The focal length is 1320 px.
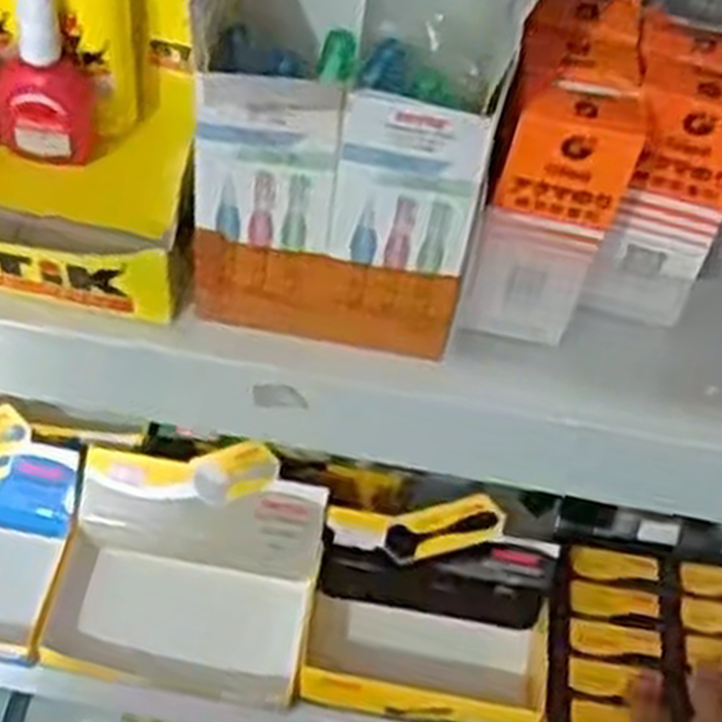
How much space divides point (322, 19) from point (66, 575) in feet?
1.318

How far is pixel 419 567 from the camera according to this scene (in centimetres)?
69.5

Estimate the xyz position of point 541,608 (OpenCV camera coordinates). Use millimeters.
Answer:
(97, 133, 721)

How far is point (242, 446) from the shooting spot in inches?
28.57

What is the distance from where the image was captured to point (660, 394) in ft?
1.632

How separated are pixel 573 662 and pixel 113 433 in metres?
0.276

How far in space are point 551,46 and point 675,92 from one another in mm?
42

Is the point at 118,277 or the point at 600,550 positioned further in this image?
the point at 600,550

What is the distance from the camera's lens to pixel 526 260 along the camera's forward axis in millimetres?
456

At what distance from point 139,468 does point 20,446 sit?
0.217 ft

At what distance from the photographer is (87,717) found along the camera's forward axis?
3.040 ft

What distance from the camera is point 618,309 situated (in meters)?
0.489

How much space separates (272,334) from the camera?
48.0cm

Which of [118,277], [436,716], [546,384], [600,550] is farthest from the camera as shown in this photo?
[600,550]

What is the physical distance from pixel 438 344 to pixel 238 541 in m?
0.290

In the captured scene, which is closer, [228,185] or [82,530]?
[228,185]

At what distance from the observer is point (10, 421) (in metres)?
0.716

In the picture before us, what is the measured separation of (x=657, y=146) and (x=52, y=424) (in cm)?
40.3

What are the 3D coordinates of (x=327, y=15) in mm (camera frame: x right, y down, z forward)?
(-11, -115, 436)

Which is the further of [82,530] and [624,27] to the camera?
[82,530]

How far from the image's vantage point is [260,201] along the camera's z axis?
426mm

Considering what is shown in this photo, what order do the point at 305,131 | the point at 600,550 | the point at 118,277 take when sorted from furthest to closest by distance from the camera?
the point at 600,550
the point at 118,277
the point at 305,131

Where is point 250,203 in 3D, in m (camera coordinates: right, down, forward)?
(-0.036, -0.051, 0.426)
